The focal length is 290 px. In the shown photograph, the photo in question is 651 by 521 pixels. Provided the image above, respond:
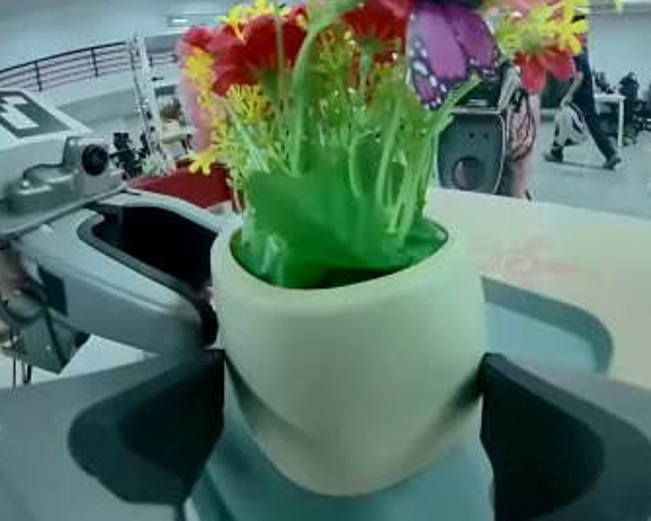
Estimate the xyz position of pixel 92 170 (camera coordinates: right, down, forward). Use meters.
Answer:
(-0.140, -0.047, 0.147)

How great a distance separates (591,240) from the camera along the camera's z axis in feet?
0.800

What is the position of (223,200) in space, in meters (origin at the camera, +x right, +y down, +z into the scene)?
(-0.660, -0.373, 1.824)

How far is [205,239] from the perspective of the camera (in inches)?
7.27

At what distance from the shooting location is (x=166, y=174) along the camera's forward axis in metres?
1.654

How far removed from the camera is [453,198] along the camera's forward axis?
16.84 inches

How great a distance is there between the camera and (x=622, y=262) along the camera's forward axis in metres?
0.202

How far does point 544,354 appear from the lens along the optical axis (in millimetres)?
161

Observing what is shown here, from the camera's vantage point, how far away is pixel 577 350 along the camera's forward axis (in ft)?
0.500

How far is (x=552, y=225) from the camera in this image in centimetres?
29.1

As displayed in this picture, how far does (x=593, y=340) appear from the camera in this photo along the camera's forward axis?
0.150 meters
